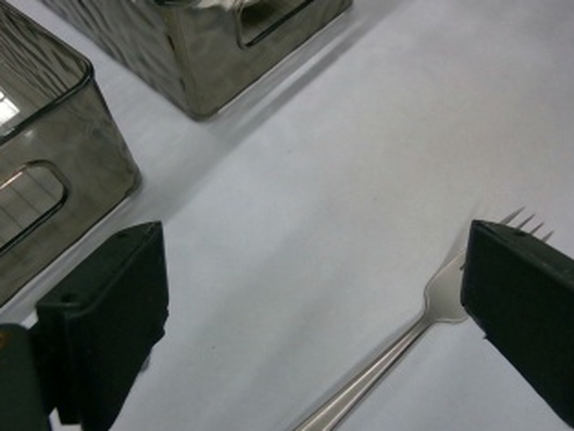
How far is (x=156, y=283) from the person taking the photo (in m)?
0.089

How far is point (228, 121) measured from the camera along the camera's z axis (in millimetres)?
230

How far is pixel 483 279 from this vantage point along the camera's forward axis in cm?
9.0

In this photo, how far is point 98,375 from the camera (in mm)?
65

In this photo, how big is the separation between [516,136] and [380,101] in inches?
3.20

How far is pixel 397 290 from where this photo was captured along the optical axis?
189 mm

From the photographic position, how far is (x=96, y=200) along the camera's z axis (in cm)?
18.4

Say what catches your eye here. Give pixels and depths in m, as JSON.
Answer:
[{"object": "fork", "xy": [408, 340], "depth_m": 0.180}]

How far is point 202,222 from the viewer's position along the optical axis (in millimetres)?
202

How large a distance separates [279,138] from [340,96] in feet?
0.161

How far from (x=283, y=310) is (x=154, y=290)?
103 millimetres

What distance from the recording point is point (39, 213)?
7.77 inches

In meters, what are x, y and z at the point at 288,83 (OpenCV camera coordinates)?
(0.001, -0.081, 0.245)

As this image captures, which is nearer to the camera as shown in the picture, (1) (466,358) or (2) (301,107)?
(1) (466,358)

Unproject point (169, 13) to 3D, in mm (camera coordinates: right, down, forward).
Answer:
(-49, -84, 165)

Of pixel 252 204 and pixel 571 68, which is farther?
pixel 571 68

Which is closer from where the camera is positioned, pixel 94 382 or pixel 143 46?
pixel 94 382

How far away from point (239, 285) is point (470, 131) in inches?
6.31
